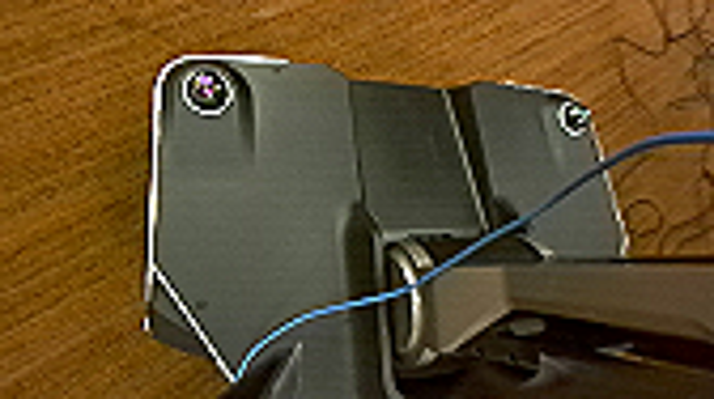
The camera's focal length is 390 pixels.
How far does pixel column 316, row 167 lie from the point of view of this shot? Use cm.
Looks like 43.9 cm.
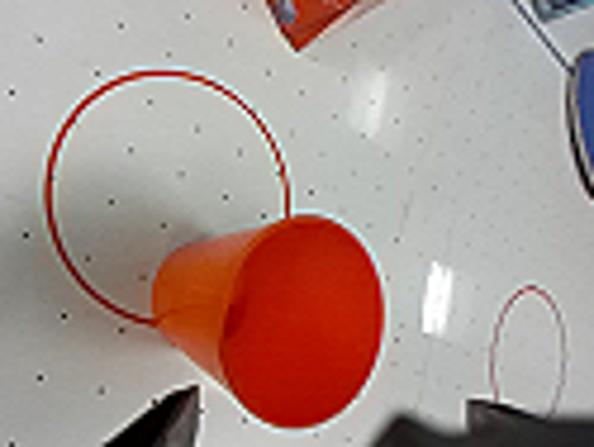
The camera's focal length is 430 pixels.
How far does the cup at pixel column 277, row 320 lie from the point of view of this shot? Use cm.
Looks like 20.1 cm.
